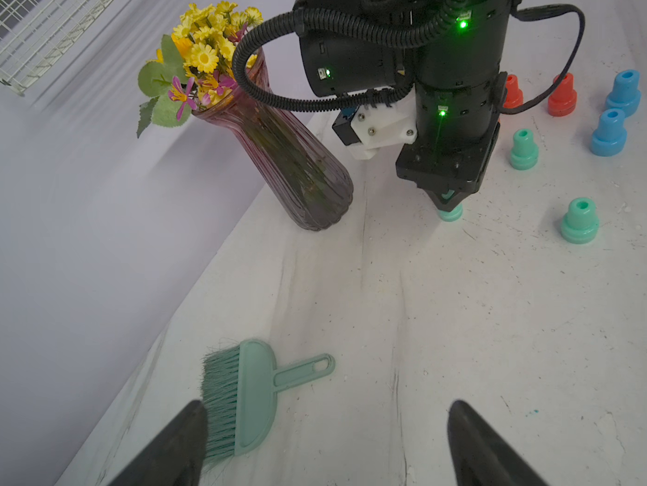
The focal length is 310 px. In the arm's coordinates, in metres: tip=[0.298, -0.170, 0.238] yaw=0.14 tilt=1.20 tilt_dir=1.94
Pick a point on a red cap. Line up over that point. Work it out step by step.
Red cap: at (562, 99)
Spot straight below the gripper: (474, 471)
Gap right in the picture ≈ 0.182 m
Gap up in the picture ≈ 0.305 m
Picture right, in the arm's axes = (cos(yaw), sin(yaw)) = (cos(0.14), sin(0.14)) = (0.990, 0.140)
Picture up, in the arm's axes = (-sin(yaw), cos(yaw)) = (-0.140, 0.990)
Move = gap right × picture right + gap up × picture up = 0.182 × (0.990, 0.140) + 0.305 × (-0.140, 0.990) = (0.137, 0.327) m
Target = tip + move = (0.298, -0.170) + (0.137, 0.327) = (0.435, 0.157) m
Distance to move = √(0.137² + 0.327²) = 0.355 m
Lined up before moving (within 0.02 m)? 0.355 ≥ 0.02, so no
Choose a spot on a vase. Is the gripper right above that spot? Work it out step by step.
Vase: at (308, 179)
Spot straight below the gripper: (474, 471)
Gap right in the picture ≈ -0.106 m
Gap up in the picture ≈ 0.287 m
Picture right, in the arm's axes = (cos(yaw), sin(yaw)) = (cos(0.14), sin(0.14)) = (0.990, 0.140)
Picture up, in the arm's axes = (-sin(yaw), cos(yaw)) = (-0.140, 0.990)
Move = gap right × picture right + gap up × picture up = -0.106 × (0.990, 0.140) + 0.287 × (-0.140, 0.990) = (-0.145, 0.269) m
Target = tip + move = (0.298, -0.170) + (-0.145, 0.269) = (0.153, 0.099) m
Distance to move = √((-0.145)² + 0.269²) = 0.306 m
Lined up (within 0.02 m)? 0.306 ≥ 0.02, so no
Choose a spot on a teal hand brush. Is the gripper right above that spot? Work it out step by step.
Teal hand brush: at (243, 381)
Spot straight below the gripper: (474, 471)
Gap right in the picture ≈ -0.244 m
Gap up in the picture ≈ 0.095 m
Picture right, in the arm's axes = (cos(yaw), sin(yaw)) = (cos(0.14), sin(0.14)) = (0.990, 0.140)
Picture up, in the arm's axes = (-sin(yaw), cos(yaw)) = (-0.140, 0.990)
Move = gap right × picture right + gap up × picture up = -0.244 × (0.990, 0.140) + 0.095 × (-0.140, 0.990) = (-0.255, 0.060) m
Target = tip + move = (0.298, -0.170) + (-0.255, 0.060) = (0.043, -0.110) m
Distance to move = √((-0.255)² + 0.060²) = 0.262 m
Lined up (within 0.02 m)? 0.262 ≥ 0.02, so no
